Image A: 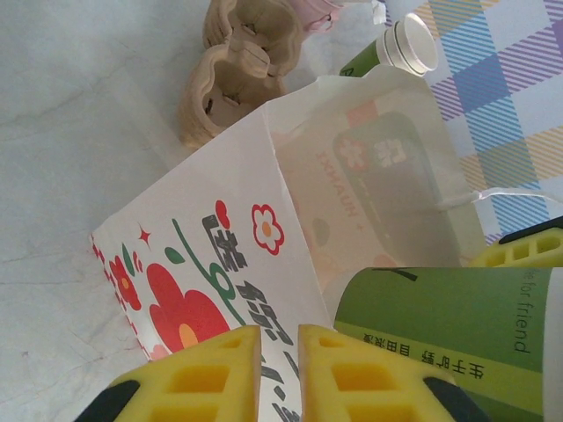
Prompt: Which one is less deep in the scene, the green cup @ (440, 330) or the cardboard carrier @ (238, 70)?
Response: the green cup

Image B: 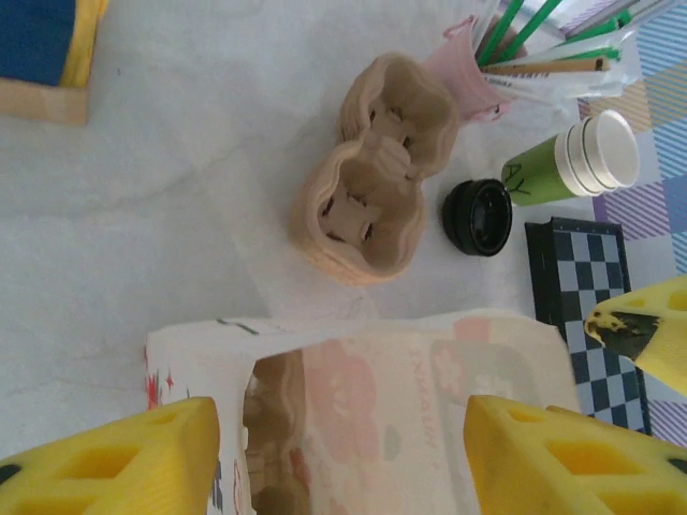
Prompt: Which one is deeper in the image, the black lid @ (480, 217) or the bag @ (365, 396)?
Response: the black lid

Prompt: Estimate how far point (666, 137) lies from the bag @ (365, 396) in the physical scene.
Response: 70.9 centimetres

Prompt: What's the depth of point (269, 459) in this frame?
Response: 32.2 centimetres

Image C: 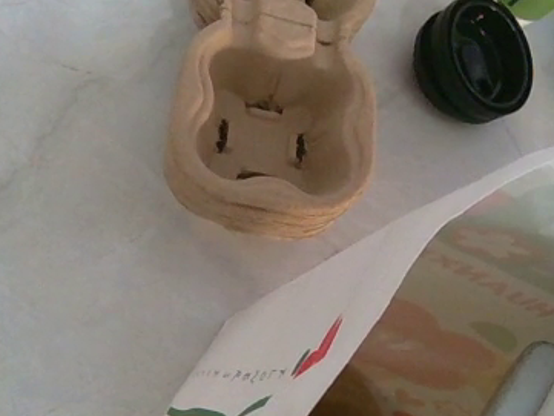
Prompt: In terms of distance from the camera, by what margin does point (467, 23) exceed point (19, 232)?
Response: 11.2 centimetres

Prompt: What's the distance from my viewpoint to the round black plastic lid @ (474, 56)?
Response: 45.0 centimetres

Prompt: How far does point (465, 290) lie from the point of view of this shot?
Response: 20.2 centimetres

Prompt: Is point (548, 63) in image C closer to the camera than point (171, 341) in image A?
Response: no

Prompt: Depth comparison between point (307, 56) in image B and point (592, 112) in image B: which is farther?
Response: point (592, 112) in image B

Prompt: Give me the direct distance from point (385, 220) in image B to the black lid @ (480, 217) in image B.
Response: 17.0 centimetres

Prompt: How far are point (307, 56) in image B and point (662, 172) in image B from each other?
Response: 60.6 centimetres

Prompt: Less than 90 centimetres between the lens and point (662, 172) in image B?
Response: yes

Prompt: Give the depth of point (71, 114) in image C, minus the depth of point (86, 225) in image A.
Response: 5.9 centimetres

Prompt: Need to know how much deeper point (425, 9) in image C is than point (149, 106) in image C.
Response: 10.6 centimetres

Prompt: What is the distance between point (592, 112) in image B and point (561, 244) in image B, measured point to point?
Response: 36.6 centimetres

